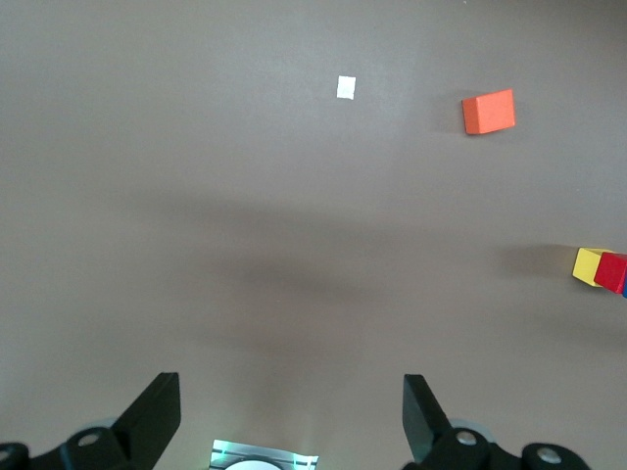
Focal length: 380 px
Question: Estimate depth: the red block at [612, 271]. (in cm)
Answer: It's about 53.7 centimetres away.

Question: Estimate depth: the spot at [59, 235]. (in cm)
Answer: It's about 58.1 centimetres away.

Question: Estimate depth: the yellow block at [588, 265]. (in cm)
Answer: It's about 58.9 centimetres away.

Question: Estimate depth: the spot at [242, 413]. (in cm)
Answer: It's about 68.3 centimetres away.

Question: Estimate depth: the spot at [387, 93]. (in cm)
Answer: It's about 53.7 centimetres away.

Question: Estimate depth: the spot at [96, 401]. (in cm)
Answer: It's about 66.9 centimetres away.

